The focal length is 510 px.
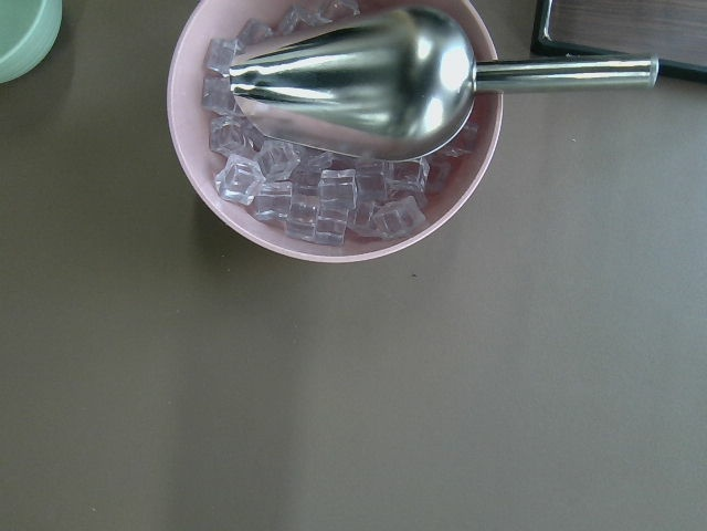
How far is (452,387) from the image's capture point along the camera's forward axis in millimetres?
380

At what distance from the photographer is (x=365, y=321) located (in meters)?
0.384

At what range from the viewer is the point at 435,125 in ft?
0.965

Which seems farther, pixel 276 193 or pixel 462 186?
pixel 276 193

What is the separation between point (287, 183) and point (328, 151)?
0.036 m

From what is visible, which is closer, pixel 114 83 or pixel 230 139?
pixel 230 139

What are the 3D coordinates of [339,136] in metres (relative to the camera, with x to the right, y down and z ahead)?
(-0.009, -0.077, 0.309)

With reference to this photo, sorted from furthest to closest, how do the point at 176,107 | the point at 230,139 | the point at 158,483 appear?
the point at 158,483 → the point at 230,139 → the point at 176,107

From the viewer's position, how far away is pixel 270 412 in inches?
14.92

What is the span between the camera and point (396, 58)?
0.284m

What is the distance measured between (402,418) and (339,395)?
5.0 centimetres

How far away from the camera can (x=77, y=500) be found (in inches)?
14.71

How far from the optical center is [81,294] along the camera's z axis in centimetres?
38.5

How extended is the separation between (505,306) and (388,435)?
0.130m

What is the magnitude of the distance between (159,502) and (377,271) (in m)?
0.233

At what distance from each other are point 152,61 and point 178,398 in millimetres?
261

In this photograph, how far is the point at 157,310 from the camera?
0.385m

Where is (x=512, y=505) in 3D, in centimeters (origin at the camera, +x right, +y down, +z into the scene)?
(11.5, 17.6, 37.4)

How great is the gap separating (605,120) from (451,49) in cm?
18.3

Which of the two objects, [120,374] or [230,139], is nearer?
[230,139]

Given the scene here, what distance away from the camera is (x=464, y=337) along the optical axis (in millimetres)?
383

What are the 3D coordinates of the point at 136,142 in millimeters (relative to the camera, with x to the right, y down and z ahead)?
(-169, -94, 395)

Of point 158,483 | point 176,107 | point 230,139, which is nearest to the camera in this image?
point 176,107
